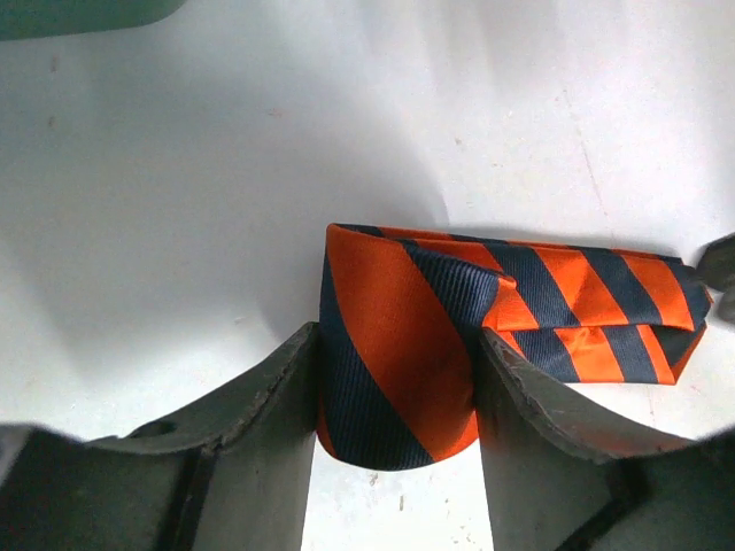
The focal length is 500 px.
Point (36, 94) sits 131 millimetres from the camera.
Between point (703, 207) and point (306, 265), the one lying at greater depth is point (703, 207).
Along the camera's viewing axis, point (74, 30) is 128 millimetres out.
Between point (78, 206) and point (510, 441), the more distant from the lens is point (78, 206).
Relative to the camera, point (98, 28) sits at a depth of 130 millimetres.
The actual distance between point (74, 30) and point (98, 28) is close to 5 millimetres.
